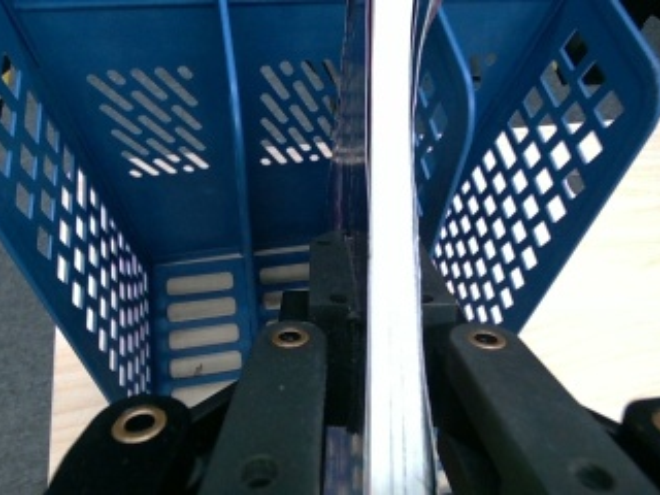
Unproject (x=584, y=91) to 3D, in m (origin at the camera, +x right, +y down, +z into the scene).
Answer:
(0.122, -0.075, 0.215)

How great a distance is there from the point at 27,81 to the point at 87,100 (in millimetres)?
39

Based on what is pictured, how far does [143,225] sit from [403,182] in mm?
300

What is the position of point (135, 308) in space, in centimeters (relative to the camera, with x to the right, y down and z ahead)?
(-14.0, 4.4, 31.8)

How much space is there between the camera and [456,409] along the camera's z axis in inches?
2.96

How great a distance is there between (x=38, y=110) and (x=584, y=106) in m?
0.25

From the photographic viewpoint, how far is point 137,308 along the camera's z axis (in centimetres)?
32.3

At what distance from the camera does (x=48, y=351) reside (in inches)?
36.66

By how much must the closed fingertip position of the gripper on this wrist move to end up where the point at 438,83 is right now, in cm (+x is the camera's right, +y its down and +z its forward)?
(3.4, -7.2, 6.7)

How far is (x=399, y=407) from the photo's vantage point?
0.07 m

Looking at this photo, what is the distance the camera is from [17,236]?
0.16m

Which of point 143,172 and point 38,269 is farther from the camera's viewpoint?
point 143,172

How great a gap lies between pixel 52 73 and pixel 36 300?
954mm

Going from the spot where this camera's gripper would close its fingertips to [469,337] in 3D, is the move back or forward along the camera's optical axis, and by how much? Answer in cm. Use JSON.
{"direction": "back", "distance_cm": 3.7}

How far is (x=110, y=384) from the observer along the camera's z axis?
0.800ft

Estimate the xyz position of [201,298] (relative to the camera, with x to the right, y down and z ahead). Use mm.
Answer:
(-113, 44, 390)

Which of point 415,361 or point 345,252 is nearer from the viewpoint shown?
point 415,361

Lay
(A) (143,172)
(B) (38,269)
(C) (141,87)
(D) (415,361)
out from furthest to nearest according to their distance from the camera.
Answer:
(A) (143,172) → (C) (141,87) → (B) (38,269) → (D) (415,361)

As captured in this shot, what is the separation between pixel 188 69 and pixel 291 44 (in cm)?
5.2

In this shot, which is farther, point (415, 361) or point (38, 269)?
point (38, 269)

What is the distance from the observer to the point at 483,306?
33.0 centimetres

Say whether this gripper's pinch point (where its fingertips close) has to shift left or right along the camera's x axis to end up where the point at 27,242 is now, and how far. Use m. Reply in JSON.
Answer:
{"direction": "left", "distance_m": 0.124}

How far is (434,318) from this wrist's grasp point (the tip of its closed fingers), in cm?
3.2

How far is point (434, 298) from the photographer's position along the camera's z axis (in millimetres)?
85

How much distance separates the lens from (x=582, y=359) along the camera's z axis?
16.49 inches

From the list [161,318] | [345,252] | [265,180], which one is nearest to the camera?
[345,252]

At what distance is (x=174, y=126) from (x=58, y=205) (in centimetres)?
7.8
